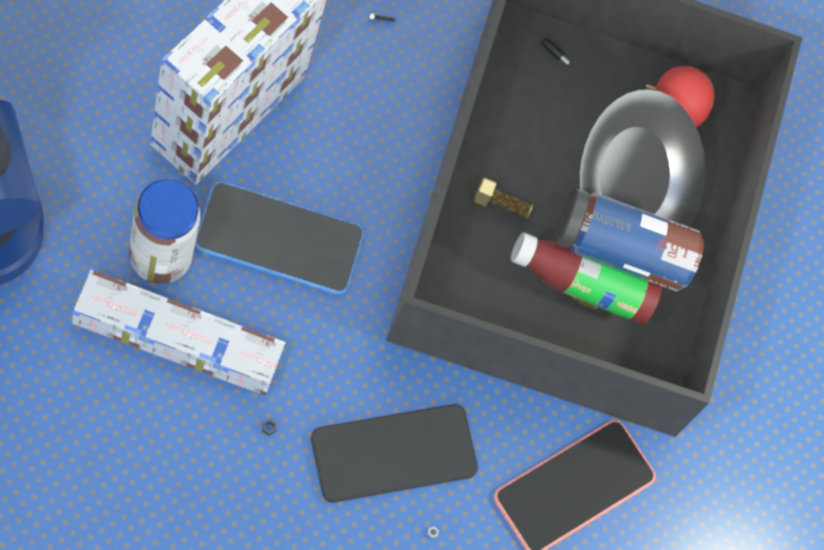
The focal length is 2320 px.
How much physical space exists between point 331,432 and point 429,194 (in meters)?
0.271

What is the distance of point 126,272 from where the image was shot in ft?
7.358

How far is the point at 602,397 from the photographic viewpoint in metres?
2.231

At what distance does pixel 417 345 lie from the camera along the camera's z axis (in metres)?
2.246

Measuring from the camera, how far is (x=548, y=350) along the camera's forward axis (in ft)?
7.079

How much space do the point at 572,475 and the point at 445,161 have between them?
0.329m

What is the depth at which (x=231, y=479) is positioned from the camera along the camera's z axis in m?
2.192

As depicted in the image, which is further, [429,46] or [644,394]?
[429,46]

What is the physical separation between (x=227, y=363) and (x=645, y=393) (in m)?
0.395

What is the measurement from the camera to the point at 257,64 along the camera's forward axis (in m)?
2.136

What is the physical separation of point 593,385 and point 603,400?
35mm

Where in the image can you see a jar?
(629, 240)

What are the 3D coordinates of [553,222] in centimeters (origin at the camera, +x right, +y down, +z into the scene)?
(14.2, -5.3, 232.8)

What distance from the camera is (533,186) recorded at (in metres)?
2.337

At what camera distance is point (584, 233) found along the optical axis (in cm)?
217.9

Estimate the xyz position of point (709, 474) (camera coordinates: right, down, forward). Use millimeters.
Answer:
(291, 195, 2268)

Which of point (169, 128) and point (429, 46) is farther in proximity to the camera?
point (429, 46)
